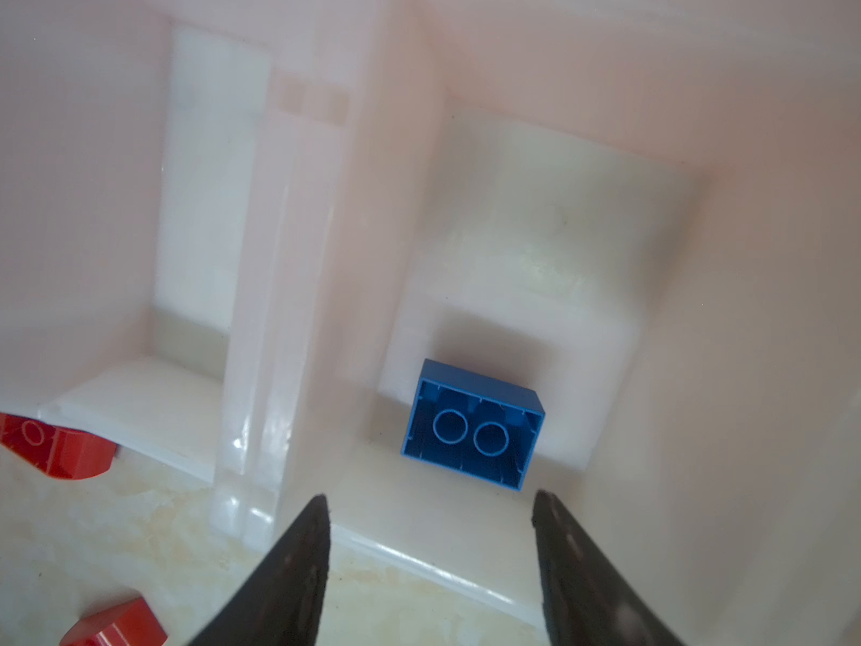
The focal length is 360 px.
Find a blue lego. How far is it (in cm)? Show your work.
Pixel: (474, 422)
Opposite edges: (413, 405), (535, 443)
Apparent size = √((535 − 413)² + (443 − 405)²) = 128 px
True size ≈ 4.8 cm
Distance from the camera = focal length × true size / apparent size = 360 × 4.8 / 128 = 13.5 cm
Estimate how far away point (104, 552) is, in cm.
22.8
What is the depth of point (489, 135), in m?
0.14
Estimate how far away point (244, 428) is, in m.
0.09
